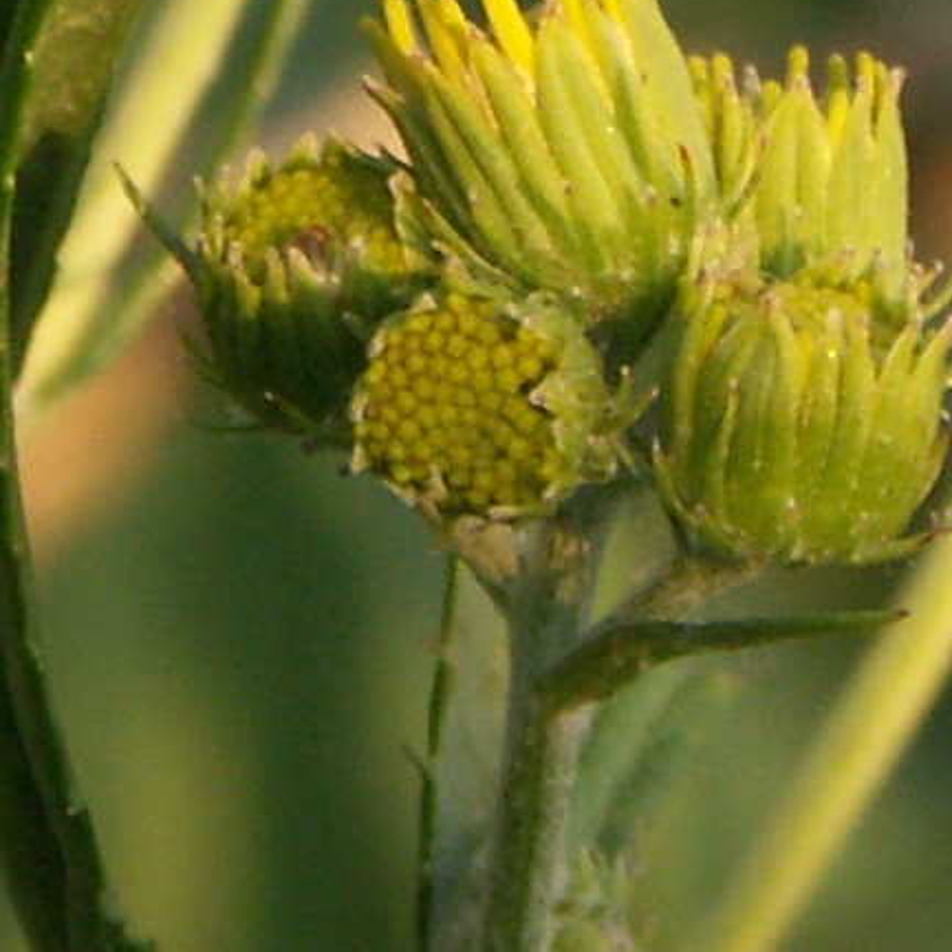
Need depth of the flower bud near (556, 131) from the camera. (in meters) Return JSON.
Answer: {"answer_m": 0.101}
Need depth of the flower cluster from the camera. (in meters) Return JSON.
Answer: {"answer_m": 0.102}
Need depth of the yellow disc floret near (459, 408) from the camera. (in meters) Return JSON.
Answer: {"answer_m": 0.099}
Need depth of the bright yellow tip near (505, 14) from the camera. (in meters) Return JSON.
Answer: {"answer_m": 0.101}
